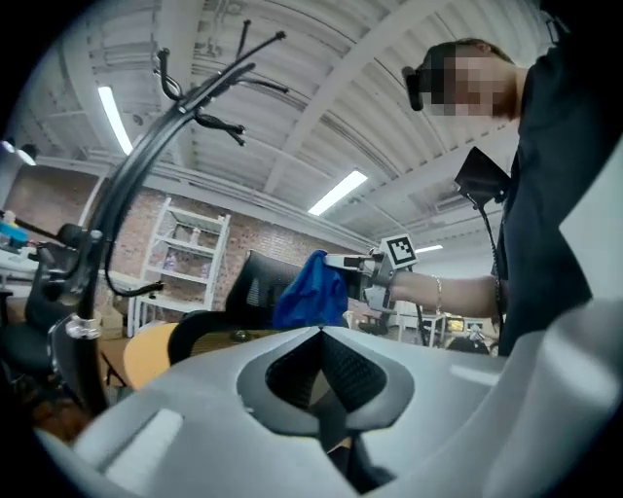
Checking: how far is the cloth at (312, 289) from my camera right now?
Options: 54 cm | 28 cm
28 cm
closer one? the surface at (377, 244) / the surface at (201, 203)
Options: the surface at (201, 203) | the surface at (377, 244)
the surface at (201, 203)
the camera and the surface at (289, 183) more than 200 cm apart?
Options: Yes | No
Yes
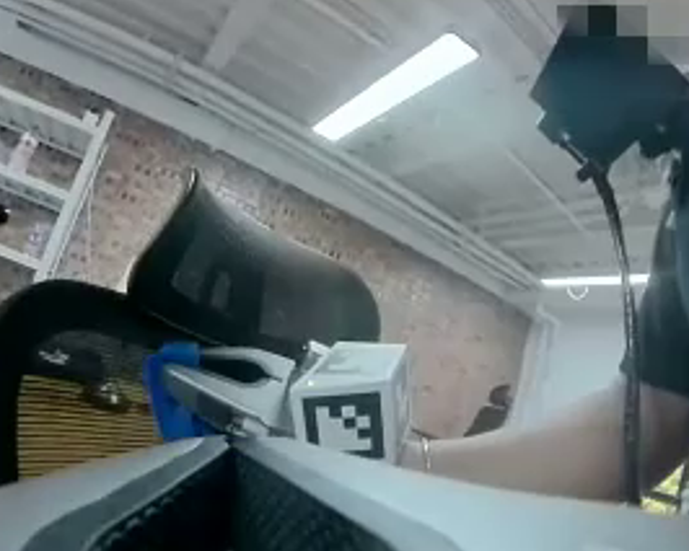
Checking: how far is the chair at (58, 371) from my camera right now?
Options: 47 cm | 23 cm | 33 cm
23 cm
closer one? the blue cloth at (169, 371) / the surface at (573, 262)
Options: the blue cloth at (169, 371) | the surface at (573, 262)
the blue cloth at (169, 371)
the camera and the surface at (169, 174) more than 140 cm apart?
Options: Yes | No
Yes
